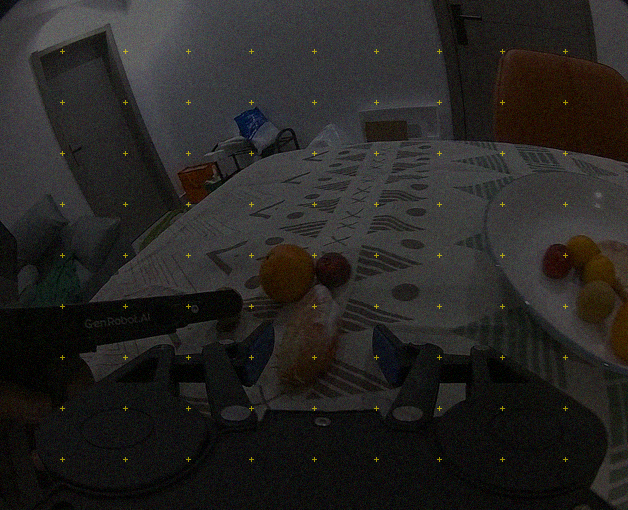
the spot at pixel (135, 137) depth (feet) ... 6.8
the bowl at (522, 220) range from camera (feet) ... 0.6
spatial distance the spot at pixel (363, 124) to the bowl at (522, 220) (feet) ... 5.1
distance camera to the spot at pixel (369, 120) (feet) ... 5.0
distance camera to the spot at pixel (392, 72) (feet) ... 4.3
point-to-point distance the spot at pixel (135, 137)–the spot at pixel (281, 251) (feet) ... 9.0
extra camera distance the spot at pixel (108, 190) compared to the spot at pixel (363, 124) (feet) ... 1.3
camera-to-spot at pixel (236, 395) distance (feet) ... 0.2
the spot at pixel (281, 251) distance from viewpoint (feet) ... 0.7
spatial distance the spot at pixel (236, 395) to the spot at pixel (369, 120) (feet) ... 5.6
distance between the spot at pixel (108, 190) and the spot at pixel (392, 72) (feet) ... 7.6
